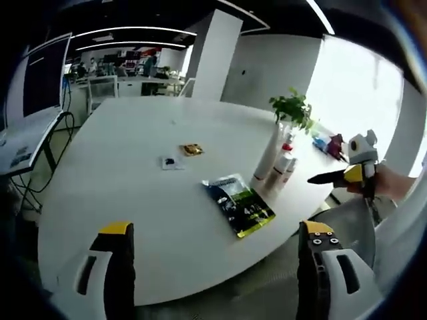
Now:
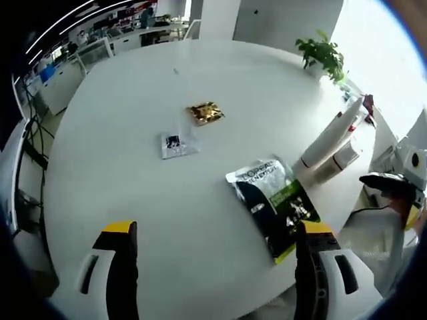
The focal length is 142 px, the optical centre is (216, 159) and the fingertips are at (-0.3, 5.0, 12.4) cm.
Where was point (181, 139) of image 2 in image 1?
[175, 160]
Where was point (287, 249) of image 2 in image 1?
[248, 230]
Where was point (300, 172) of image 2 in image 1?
[254, 183]
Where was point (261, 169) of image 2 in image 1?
[226, 180]
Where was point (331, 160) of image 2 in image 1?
[273, 170]
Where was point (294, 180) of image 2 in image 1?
[249, 188]
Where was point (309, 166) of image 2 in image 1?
[260, 178]
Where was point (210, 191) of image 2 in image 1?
[190, 191]
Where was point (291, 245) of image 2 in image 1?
[251, 227]
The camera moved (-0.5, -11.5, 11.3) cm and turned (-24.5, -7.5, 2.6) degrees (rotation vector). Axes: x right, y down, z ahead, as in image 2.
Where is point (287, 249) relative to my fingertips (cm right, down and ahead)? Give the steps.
Same point in image 1: (248, 230)
Lens distortion: too large to triangulate
Estimated depth ≈ 16.2 cm
Right of the camera ≈ 10.8 cm
Down from the camera ≈ 13.5 cm
From the fingertips = (right, down, depth) - fingertips = (10.8, 13.5, 16.2) - (-0.3, 5.0, 12.4) = (11.1, 8.5, 3.8) cm
Between the fingers? no
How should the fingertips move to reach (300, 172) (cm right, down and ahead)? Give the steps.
Same point in image 1: (254, 183)
Lens distortion: significant, but it mostly cancels in the depth
Corrected for the turn = (254, 183) rotated by (24.5, 7.5, -2.6) degrees = (276, 118)
Shift in y = 118 - 172 = -54 px
Pixels from centre = 118 - 159 = -41 px
Depth = (focal length · move down - pixels from centre · move ahead) / shift = (142 · (-11.5) - (-41) · 11.3) / (-54) = (-1633 - (-463.3)) / (-54) = -1169.7 / (-54) = 21.7 cm
Right of the camera ≈ 14.8 cm
Down from the camera ≈ 2.2 cm
From the fingertips = (right, down, depth) - fingertips = (14.8, 2.2, 21.7) - (-0.3, 5.0, 12.4) = (15.1, -2.8, 9.3) cm
Between the fingers? no
